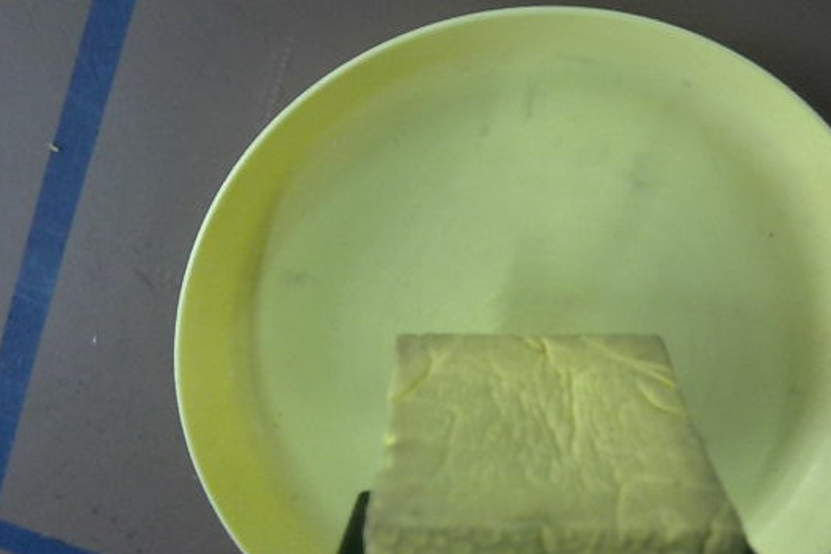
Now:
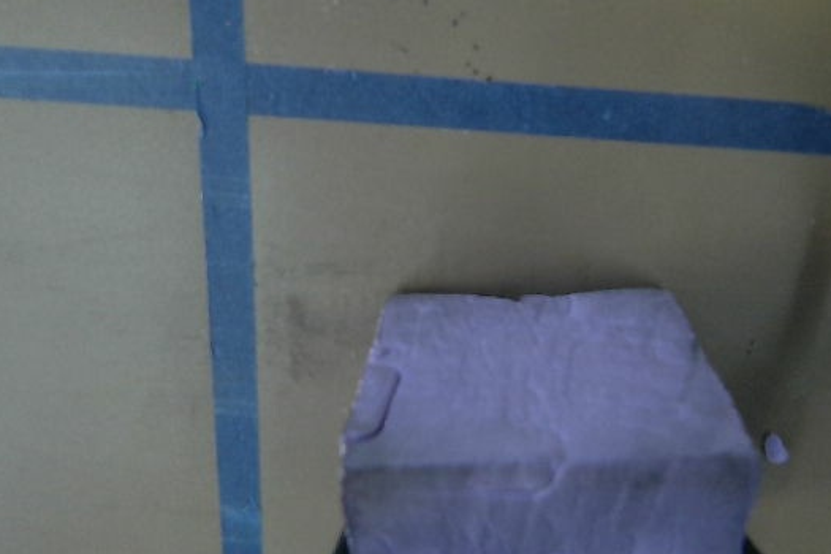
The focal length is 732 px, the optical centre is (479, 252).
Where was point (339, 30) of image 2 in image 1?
[58, 516]
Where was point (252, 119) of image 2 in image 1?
out of view
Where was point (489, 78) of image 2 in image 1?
out of view
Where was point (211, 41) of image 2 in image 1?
out of view
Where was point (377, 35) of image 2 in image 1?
[81, 525]
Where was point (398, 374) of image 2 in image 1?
moved
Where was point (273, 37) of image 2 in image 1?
[15, 507]
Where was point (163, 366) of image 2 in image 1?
out of view
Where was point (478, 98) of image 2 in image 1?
out of view
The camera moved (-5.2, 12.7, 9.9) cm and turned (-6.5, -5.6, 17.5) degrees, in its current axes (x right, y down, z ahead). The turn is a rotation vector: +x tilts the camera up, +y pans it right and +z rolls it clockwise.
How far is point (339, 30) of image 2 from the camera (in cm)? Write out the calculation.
In image 1: (58, 516)
Lens distortion: small
With the camera's turn undone = (58, 516) rotated by (6.5, 5.6, -17.5) degrees = (239, 511)
Parallax in y = 511 - 30 = 481 px
Pixels from centre = 511 - 252 = 259 px
Depth = (focal length * move down - pixels from centre * move ahead) / parallax = (732 * 12.7 - 259 * 9.9) / 481 = (9296.4 - 2564.1) / 481 = 6732.3 / 481 = 14.0 cm
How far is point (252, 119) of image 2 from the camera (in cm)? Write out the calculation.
In image 1: out of view, so can't triangulate
Depth by eye ≈ 14.6 cm
